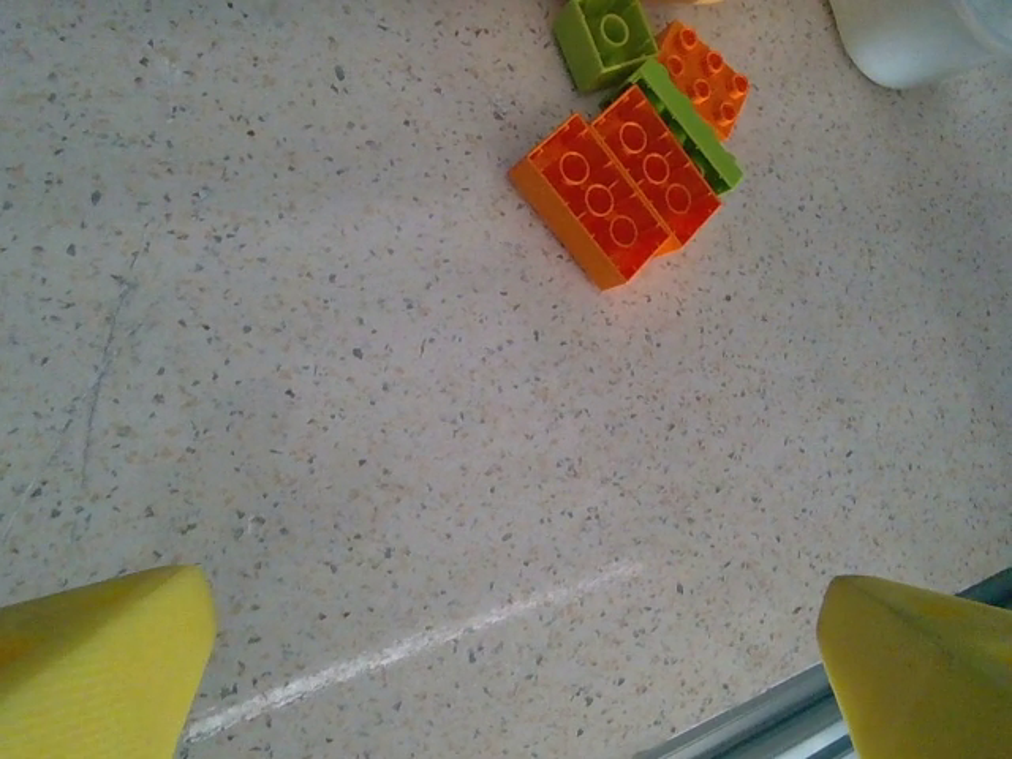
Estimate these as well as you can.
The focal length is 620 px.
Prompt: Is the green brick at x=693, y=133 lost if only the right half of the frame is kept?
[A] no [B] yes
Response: [A]

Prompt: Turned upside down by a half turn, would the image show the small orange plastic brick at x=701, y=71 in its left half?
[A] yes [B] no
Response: [A]

